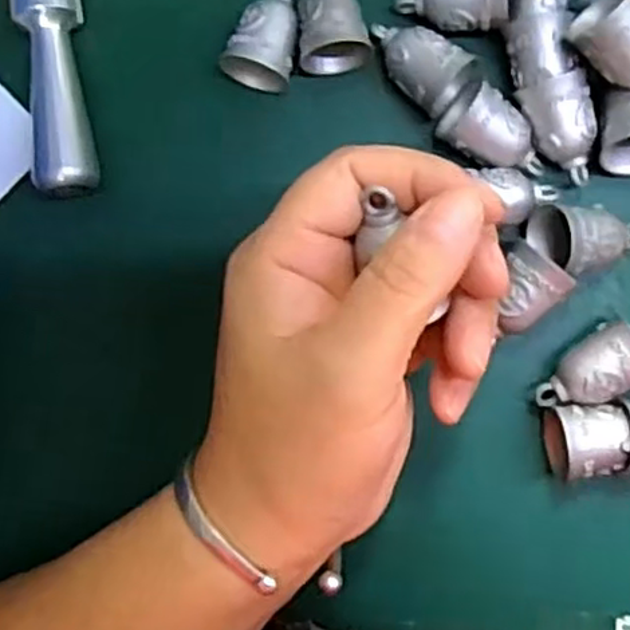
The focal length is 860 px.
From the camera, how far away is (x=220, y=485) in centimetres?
22.6

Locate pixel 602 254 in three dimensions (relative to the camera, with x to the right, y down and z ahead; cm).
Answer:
(9.2, -2.0, 27.7)

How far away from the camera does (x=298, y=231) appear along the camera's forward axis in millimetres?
222

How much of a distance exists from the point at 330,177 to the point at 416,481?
0.121 meters

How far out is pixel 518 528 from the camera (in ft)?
0.971

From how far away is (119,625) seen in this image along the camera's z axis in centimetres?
23.4

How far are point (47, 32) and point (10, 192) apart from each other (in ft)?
0.195

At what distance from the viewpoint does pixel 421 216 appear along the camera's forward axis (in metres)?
0.212

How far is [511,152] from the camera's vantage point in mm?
283

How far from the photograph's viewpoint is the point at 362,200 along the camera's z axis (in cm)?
22.3

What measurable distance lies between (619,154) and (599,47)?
0.125ft

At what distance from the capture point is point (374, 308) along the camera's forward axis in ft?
0.672

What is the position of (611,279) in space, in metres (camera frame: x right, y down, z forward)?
(0.102, -0.013, 0.298)

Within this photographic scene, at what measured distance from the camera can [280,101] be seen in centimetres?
30.1

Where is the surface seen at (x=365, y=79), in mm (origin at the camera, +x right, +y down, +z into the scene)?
(18, -84, 300)

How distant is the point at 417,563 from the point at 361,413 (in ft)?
0.370
